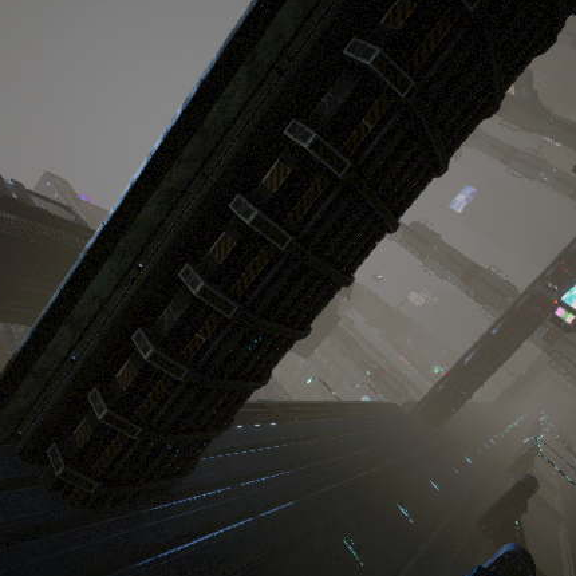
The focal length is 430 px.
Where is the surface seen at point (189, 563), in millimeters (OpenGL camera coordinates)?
(-1906, -5324, -8137)

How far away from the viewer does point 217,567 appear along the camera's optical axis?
27.9 feet

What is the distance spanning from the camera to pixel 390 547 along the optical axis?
1415cm

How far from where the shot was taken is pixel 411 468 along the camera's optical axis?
21.5m

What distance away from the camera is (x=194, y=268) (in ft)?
21.9

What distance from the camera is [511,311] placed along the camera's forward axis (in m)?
32.3

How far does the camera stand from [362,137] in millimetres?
6119

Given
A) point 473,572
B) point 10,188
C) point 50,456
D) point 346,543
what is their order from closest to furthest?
point 473,572, point 50,456, point 346,543, point 10,188

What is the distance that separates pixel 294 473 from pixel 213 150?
34.6 feet

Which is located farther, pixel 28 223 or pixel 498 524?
pixel 498 524

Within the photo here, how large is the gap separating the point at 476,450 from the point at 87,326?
38.3 m

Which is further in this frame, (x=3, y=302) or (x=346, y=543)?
(x=3, y=302)

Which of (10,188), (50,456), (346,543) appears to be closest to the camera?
(50,456)

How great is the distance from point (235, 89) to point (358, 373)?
74.7m

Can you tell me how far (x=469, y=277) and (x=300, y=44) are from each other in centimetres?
4079

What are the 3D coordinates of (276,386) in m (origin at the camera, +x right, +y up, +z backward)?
(-1.21, -10.27, -44.35)

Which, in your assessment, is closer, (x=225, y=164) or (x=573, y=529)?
(x=225, y=164)

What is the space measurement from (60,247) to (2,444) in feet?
41.2

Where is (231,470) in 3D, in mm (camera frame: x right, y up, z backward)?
(-1539, -4932, -11412)

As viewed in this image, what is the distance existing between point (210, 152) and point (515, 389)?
3352 inches

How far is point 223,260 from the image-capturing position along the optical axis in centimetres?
647

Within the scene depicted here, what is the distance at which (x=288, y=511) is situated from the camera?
1166 centimetres

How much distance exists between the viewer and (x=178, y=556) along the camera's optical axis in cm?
810
